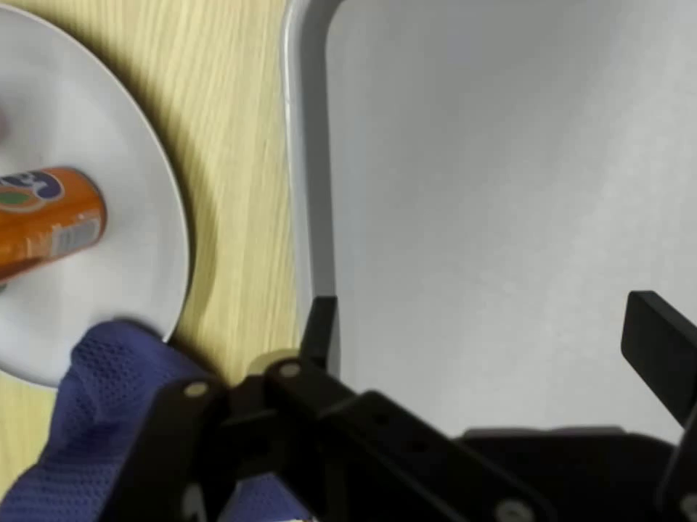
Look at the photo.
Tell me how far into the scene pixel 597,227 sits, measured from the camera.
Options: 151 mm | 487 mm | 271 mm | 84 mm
271 mm
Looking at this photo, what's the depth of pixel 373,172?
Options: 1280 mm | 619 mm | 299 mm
299 mm
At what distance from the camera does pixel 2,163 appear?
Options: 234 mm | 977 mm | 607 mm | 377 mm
377 mm
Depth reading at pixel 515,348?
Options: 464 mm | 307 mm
307 mm
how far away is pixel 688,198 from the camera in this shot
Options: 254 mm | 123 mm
254 mm
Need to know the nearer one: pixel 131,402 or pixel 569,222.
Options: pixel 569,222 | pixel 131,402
pixel 569,222
